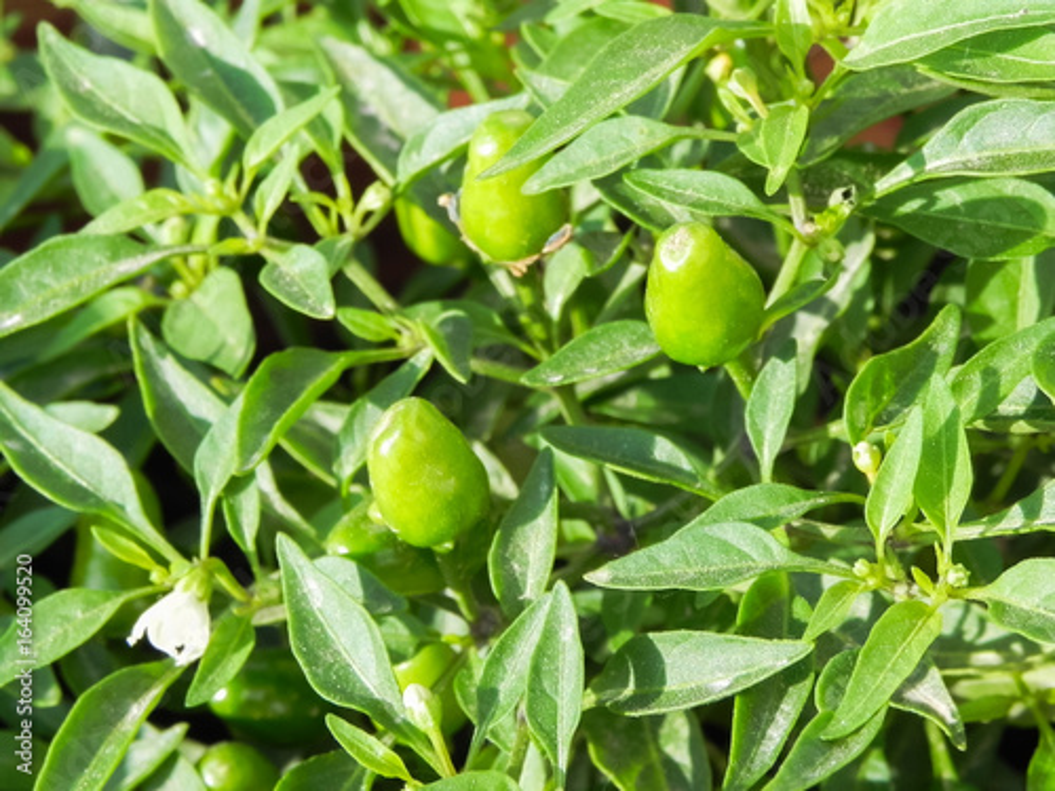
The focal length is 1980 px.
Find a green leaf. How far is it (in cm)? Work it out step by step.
Position in the image: (621, 79)
Edges: (484, 174), (754, 24)
Size in pixels = √((754 - 484)² + (174 - 24)²) = 309 px
Actual size ≈ 4.7 cm
Depth = focal length × actual size / size in pixels = 1980 × 4.7 / 309 = 30.1 cm
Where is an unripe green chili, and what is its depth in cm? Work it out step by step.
Position in the image: (505, 197)
Edges: (490, 117), (522, 268)
Size in pixels = √((522 - 490)² + (268 - 117)²) = 154 px
Actual size ≈ 2.6 cm
Depth = focal length × actual size / size in pixels = 1980 × 2.6 / 154 = 33.4 cm
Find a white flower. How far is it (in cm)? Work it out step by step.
Position in the image: (176, 627)
Edges: (129, 635), (207, 623)
Size in pixels = √((207 - 129)² + (635 - 623)²) = 79 px
Actual size ≈ 1.3 cm
Depth = focal length × actual size / size in pixels = 1980 × 1.3 / 79 = 32.6 cm
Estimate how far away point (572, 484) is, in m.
0.379
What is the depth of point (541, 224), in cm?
33.4
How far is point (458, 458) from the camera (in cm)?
31.7
